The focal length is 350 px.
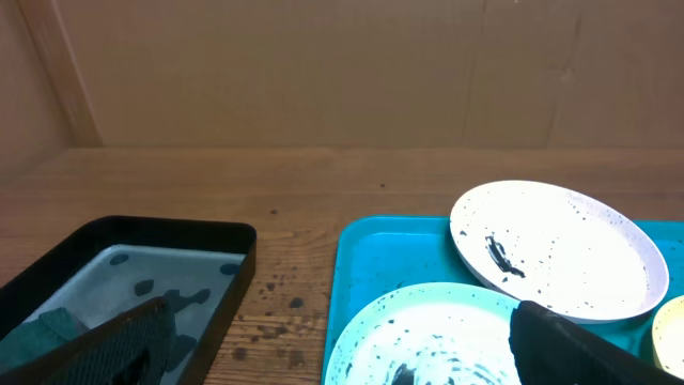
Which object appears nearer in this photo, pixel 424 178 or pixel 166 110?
pixel 424 178

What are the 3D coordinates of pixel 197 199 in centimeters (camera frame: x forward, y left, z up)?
(47.5, 20.0, -0.8)

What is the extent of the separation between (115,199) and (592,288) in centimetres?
56.9

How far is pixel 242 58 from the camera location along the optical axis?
0.557 metres

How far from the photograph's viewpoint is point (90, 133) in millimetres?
639

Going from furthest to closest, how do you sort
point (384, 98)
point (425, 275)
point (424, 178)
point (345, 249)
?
point (384, 98), point (424, 178), point (345, 249), point (425, 275)

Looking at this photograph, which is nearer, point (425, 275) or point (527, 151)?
point (425, 275)

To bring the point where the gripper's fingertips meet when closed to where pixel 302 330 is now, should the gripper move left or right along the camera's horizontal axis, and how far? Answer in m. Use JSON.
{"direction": "left", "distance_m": 0.032}

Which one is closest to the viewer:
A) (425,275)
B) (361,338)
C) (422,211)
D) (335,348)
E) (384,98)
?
(335,348)

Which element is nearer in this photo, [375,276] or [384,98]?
[375,276]

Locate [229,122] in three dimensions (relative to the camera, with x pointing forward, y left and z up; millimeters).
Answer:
(613, 201, 126)

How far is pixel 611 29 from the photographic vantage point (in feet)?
1.661

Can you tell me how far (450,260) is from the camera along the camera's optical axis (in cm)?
35.4

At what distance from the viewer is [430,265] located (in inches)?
13.65

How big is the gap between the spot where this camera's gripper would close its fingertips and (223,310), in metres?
0.212

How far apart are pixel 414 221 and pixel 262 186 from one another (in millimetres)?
229

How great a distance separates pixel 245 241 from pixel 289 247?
0.050 metres

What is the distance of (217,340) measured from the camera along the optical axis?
0.884 ft

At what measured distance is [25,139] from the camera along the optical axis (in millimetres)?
568

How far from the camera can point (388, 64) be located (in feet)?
1.800

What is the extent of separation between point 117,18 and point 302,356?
581mm

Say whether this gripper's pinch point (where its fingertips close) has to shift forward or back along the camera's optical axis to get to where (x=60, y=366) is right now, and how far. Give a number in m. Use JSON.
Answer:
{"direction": "back", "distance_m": 0.036}

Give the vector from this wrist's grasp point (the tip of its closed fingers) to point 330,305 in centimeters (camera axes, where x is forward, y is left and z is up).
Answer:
(19.4, 0.9, -5.9)

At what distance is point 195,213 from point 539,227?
16.01 inches

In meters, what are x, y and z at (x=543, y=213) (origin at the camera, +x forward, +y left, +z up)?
(0.385, -0.224, -0.022)

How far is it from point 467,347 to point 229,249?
0.794 feet

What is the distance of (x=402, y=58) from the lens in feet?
1.781
